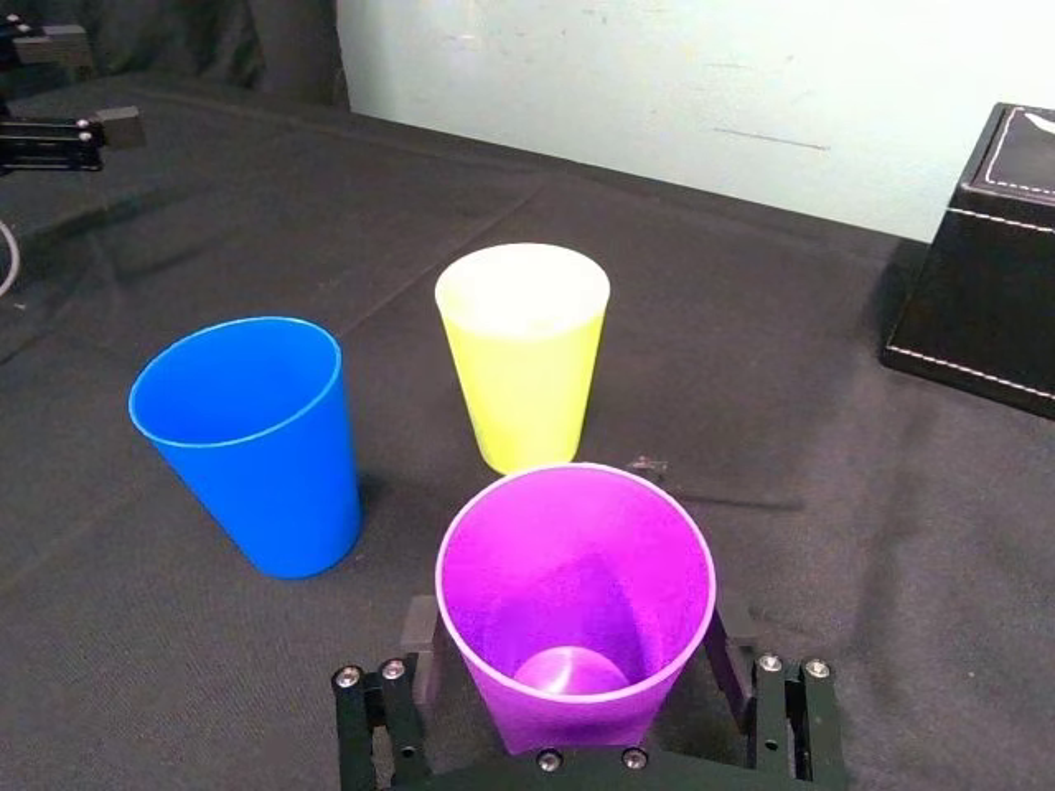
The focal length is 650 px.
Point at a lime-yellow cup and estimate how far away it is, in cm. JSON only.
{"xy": [521, 355], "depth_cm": 22.0}
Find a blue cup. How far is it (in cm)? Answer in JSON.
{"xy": [246, 442], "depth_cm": 18.1}
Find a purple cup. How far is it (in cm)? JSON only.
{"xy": [572, 600], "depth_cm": 19.0}
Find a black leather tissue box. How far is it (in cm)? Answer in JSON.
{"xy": [989, 264], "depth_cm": 27.5}
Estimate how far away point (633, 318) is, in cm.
36.4
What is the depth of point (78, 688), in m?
0.213
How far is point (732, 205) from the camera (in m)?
0.463
